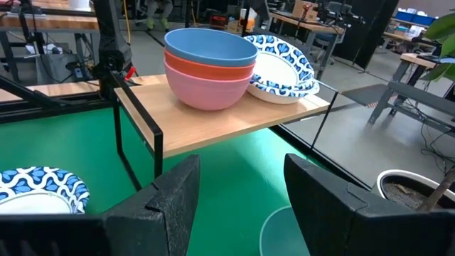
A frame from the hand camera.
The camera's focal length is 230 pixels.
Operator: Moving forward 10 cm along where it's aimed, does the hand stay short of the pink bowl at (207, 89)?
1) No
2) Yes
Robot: 2
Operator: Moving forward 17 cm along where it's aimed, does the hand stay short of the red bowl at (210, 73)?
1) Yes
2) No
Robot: 1
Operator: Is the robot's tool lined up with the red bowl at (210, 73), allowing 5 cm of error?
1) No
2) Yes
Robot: 2
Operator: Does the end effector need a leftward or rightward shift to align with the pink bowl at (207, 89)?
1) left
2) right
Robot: 1
